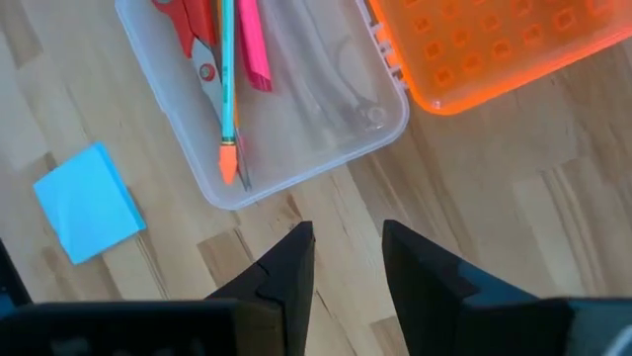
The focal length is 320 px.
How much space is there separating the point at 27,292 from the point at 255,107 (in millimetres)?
277

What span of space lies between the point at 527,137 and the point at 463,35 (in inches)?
2.83

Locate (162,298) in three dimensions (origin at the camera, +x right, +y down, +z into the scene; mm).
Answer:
(-131, 96, 258)

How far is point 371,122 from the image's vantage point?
204 millimetres

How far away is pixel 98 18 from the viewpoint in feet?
0.748

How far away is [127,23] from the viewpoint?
0.223 m

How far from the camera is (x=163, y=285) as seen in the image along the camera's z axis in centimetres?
25.5

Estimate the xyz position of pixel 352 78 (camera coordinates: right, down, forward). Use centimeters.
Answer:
(1.9, -6.4, 20.2)

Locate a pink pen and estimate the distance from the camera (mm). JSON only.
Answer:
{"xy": [251, 42], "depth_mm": 199}

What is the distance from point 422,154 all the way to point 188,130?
16.3 centimetres

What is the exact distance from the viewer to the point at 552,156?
0.188 m

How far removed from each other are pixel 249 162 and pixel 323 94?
2.75 inches

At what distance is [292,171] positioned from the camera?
0.219 meters

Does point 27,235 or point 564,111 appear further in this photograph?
point 27,235

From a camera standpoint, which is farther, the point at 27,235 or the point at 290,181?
the point at 27,235

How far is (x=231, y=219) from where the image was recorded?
0.234 metres

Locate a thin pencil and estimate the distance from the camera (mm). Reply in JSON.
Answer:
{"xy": [227, 89], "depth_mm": 203}

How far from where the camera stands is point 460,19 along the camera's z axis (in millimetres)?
185

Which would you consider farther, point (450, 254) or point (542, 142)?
point (542, 142)
